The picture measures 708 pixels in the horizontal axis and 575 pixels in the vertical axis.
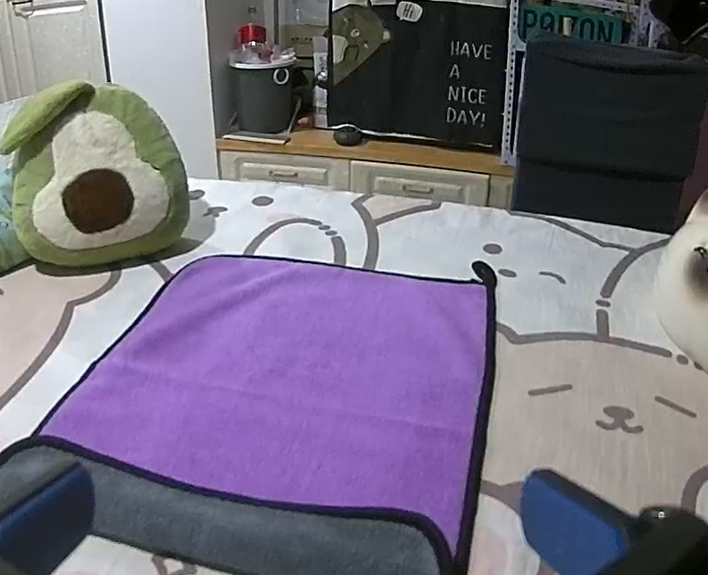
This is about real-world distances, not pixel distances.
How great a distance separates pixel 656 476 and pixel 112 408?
385 millimetres

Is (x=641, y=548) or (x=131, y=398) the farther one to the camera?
(x=131, y=398)

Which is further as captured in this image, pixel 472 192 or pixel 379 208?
pixel 472 192

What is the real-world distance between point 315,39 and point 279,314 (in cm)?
216.9

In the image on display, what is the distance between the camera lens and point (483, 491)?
0.402 meters

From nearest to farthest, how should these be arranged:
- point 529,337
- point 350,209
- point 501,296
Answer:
point 529,337 → point 501,296 → point 350,209

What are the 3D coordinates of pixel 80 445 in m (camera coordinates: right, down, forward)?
(-0.178, 0.103, 0.400)

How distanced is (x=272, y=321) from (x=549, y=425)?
23.8 cm

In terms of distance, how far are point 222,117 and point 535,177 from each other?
1.452m

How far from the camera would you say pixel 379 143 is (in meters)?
2.379

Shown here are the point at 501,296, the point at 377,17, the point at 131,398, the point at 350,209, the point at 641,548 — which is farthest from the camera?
the point at 377,17

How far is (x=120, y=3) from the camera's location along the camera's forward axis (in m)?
2.189

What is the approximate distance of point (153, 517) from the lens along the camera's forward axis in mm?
356

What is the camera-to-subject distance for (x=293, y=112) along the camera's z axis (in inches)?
97.28

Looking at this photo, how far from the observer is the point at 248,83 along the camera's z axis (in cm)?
234.2

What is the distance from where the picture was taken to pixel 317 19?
100.62 inches

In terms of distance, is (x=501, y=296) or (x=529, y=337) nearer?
(x=529, y=337)

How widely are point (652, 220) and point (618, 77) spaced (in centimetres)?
32.9

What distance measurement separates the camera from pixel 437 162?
2285 millimetres

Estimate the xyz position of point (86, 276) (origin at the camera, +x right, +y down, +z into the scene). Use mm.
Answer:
(-261, -12, 614)

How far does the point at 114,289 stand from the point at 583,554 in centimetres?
55.8

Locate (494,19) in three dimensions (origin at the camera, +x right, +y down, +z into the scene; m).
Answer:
(0.469, -0.884, 2.032)

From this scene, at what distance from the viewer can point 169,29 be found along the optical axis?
221.4 cm
